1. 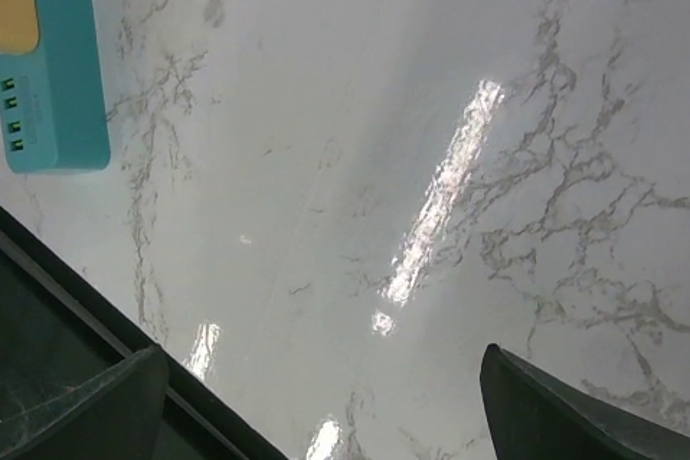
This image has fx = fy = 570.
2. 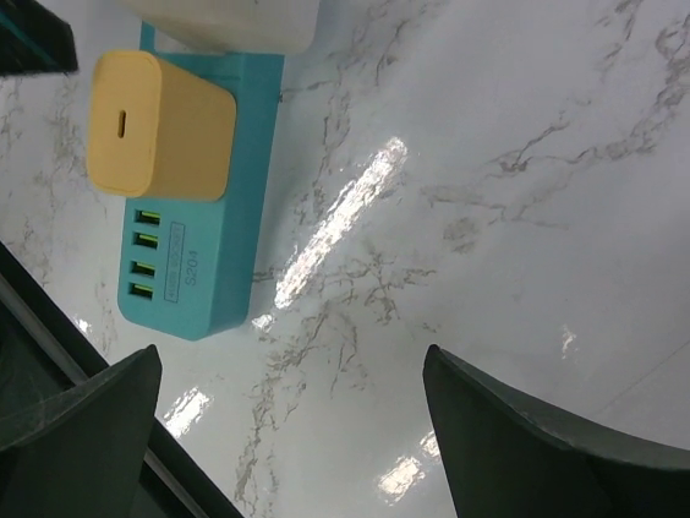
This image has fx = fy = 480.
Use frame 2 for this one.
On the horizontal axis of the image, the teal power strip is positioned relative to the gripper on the left.
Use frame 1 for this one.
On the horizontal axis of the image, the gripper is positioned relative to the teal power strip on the right.
